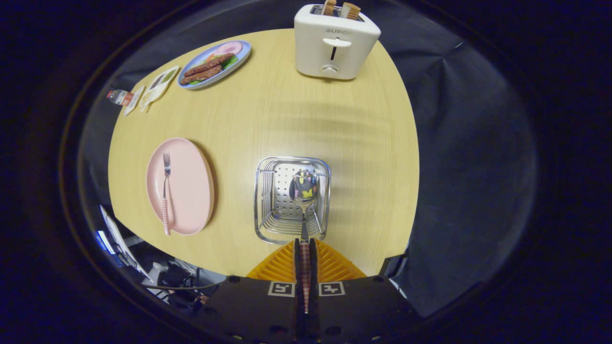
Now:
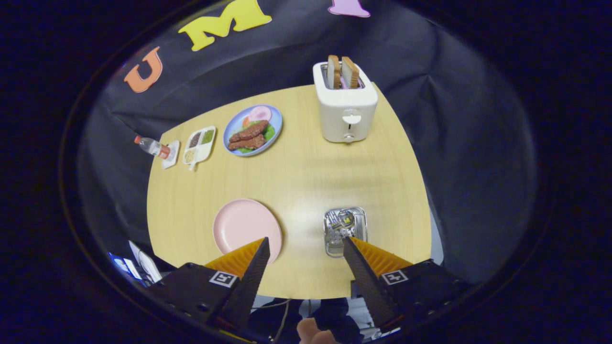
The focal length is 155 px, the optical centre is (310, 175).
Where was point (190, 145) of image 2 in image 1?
[151, 87]
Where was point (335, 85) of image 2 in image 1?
[324, 13]
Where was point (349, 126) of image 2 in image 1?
[332, 54]
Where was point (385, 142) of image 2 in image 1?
[378, 90]
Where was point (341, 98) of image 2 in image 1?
[327, 20]
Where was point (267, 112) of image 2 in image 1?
[237, 46]
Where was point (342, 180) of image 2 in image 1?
[308, 123]
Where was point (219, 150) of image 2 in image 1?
[173, 86]
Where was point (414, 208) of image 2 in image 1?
[401, 181]
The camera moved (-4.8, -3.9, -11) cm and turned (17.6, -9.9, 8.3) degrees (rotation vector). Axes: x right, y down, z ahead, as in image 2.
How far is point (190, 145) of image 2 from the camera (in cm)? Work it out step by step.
Match in image 1: (151, 87)
Lens distortion: too large to triangulate
Depth by eye ≈ 46.4 cm
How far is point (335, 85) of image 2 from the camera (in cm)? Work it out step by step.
Match in image 1: (324, 13)
Lens distortion: too large to triangulate
Depth by eye ≈ 29.4 cm
